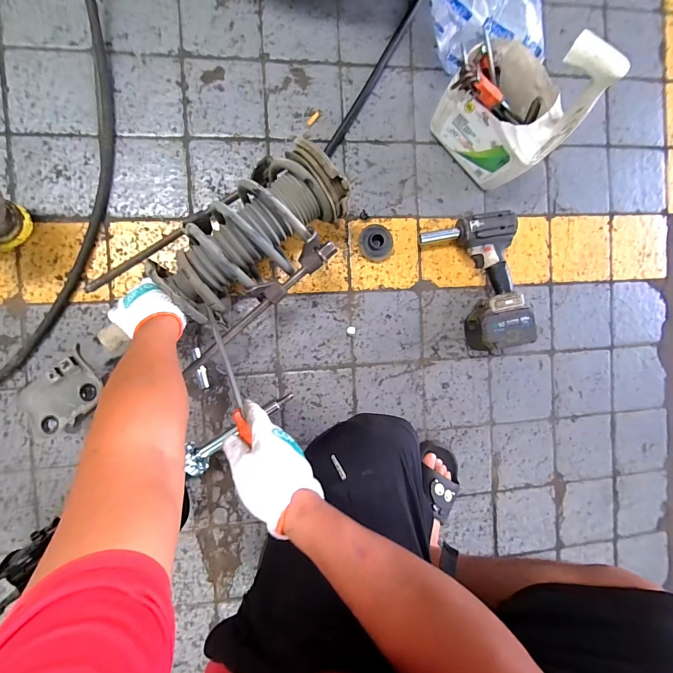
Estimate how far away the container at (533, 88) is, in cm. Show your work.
Endpoints: (592, 31), (464, 171)
Real size ≈ 33.7 cm
Size in the image = √((592 − 464)² + (171 − 31)²) = 190 px
Focal length ≈ 340 px
Depth = focal length × real size ÷ size in the image = 340 × 33.7 ÷ 190 = 60.3 cm
